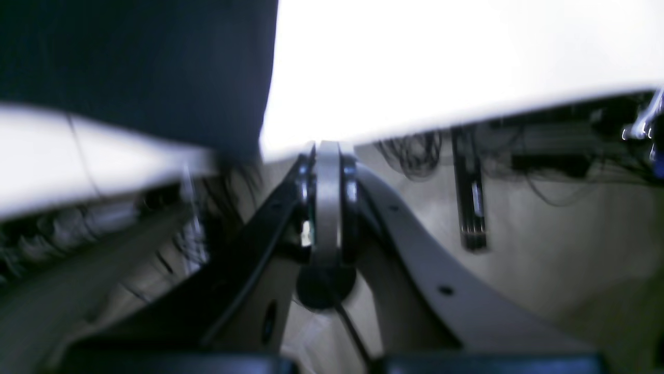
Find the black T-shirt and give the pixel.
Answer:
(134, 67)

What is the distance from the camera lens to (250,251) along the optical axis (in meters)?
0.068

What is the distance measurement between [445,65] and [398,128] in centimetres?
4.4

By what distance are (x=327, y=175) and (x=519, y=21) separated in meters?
0.160

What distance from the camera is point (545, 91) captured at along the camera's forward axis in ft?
0.573

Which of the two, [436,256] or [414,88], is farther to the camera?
[414,88]

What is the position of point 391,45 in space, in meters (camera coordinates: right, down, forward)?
(0.031, -0.075, 0.151)

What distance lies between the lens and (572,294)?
3.475 feet

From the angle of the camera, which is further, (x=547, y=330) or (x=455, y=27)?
(x=455, y=27)

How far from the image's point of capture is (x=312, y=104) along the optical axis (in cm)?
14.6

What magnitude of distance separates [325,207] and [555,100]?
178 millimetres

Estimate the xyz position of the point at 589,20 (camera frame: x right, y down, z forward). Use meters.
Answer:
(0.162, -0.105, 0.176)

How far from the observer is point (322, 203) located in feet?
0.301

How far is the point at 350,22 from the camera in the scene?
0.474 ft

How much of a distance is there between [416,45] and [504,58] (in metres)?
0.056

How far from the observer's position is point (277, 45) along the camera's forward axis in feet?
0.460

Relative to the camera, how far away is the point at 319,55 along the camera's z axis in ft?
0.471

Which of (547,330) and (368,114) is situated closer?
(547,330)
